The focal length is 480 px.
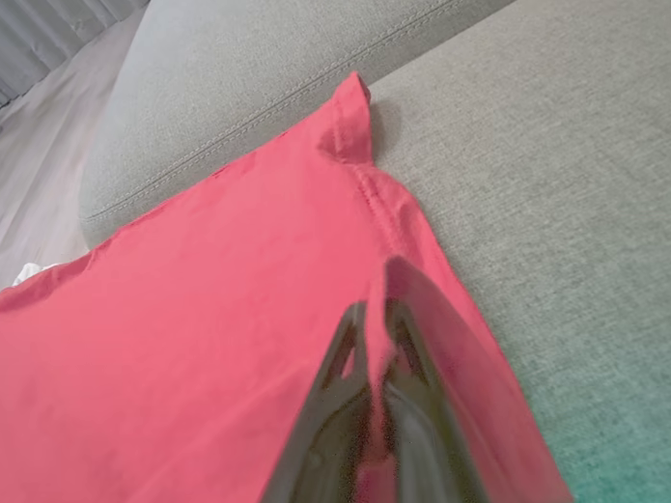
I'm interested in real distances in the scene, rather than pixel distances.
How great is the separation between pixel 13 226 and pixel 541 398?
199.1cm

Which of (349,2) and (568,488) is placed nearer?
(568,488)

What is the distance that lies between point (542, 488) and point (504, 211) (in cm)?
8.9

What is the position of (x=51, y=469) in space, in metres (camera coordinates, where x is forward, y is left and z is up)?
(0.178, 0.106, -0.081)

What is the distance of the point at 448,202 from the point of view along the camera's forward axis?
173 millimetres

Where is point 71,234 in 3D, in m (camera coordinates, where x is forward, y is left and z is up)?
(1.406, 0.746, 0.047)

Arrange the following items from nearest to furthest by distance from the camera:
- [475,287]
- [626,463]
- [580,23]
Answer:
[626,463] → [475,287] → [580,23]

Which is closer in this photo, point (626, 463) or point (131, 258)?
point (626, 463)

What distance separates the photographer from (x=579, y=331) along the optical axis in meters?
0.119

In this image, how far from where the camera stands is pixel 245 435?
0.448 ft

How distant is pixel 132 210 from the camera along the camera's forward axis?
1.553ft

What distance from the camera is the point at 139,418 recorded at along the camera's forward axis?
17.1 cm

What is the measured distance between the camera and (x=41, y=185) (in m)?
1.851

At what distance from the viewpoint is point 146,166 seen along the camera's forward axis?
46.9 cm

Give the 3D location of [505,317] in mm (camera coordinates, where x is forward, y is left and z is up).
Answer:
(132, -49, -19)

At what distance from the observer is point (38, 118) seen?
2.640 metres

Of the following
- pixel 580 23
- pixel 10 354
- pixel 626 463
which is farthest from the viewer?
pixel 10 354

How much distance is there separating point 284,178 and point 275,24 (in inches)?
11.76

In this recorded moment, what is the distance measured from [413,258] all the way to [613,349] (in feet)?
0.208

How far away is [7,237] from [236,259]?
1842 mm

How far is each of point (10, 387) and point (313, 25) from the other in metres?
0.363

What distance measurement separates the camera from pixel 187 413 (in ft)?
0.523

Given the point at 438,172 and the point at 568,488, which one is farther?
the point at 438,172
